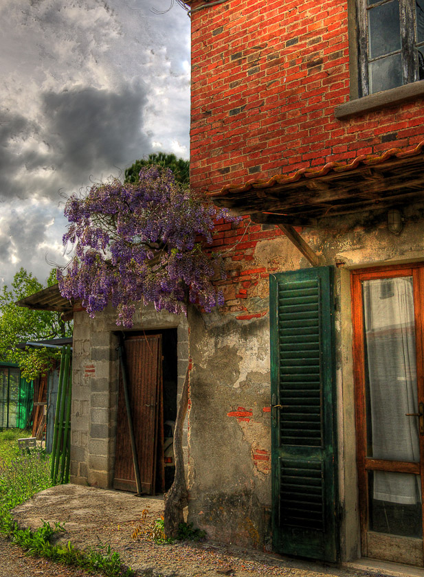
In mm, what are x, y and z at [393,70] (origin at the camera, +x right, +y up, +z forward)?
(1604, 1929, 4816)

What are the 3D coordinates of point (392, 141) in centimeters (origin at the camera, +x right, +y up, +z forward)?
(151, 122, 454)

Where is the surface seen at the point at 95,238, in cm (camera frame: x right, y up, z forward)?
(-133, 58, 621)

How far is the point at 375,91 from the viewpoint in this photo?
16.1 feet

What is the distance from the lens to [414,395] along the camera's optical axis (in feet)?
14.4

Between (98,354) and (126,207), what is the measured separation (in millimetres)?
3047

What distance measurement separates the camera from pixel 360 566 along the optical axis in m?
4.31

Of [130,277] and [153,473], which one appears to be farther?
[153,473]

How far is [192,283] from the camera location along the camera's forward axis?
5.39m

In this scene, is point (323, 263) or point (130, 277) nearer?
point (323, 263)

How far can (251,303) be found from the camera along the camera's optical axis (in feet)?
17.1

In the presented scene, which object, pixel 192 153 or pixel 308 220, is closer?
pixel 308 220

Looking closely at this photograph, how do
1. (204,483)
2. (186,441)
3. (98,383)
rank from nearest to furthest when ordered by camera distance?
(204,483) → (186,441) → (98,383)

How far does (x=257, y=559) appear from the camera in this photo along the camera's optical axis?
15.2ft

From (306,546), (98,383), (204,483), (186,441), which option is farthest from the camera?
(98,383)

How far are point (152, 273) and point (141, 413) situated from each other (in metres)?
3.01

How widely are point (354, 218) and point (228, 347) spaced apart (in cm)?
171

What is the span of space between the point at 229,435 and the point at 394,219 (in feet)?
8.18

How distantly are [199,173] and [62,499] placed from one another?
15.0ft

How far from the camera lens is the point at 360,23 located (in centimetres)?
502

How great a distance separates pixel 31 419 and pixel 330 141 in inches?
663

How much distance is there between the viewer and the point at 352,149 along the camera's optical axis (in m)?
4.75

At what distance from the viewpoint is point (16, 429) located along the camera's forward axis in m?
18.7
